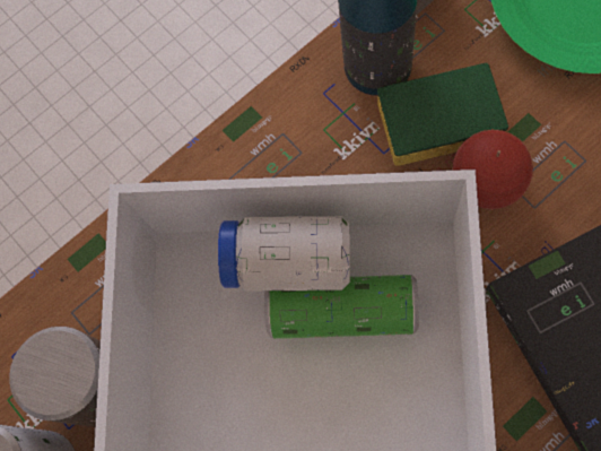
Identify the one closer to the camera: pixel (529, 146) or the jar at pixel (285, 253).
That's the jar at pixel (285, 253).
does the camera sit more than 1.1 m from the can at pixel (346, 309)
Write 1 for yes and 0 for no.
0
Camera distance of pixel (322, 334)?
Maybe 0.700 m.
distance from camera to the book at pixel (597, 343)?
0.685 m.
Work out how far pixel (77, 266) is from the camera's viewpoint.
Somewhere near 0.780 m.
